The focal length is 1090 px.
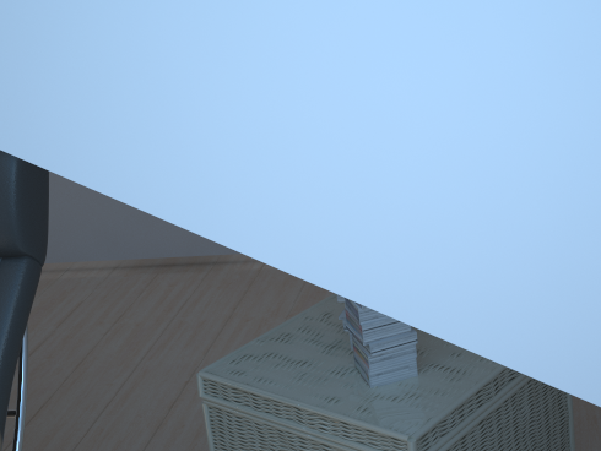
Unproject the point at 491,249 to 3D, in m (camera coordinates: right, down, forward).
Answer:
(0.07, 0.01, 0.40)

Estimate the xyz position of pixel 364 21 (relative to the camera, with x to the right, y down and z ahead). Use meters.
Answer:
(0.02, -0.07, 0.38)

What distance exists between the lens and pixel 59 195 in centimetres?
530

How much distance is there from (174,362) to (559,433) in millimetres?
1704

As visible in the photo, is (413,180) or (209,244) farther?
(209,244)

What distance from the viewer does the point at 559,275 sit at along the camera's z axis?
0.39 meters

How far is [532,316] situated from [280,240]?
3.9 inches

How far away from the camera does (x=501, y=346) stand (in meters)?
0.41

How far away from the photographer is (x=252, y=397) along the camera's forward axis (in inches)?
114

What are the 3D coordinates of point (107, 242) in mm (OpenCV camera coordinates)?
(-917, 75, 5335)

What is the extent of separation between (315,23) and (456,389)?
7.91 ft

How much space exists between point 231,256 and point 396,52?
16.0 ft

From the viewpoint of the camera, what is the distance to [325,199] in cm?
40

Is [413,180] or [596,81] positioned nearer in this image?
[596,81]

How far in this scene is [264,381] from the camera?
291 centimetres

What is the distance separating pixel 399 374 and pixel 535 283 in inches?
95.6

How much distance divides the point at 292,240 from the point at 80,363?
13.5ft

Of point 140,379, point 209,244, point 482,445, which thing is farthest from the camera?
point 209,244

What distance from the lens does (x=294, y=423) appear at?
2.80m

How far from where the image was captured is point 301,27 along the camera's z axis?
15.1 inches

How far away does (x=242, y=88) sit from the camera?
40 cm

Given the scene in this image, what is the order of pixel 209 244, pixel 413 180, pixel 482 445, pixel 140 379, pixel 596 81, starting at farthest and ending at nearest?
1. pixel 209 244
2. pixel 140 379
3. pixel 482 445
4. pixel 413 180
5. pixel 596 81
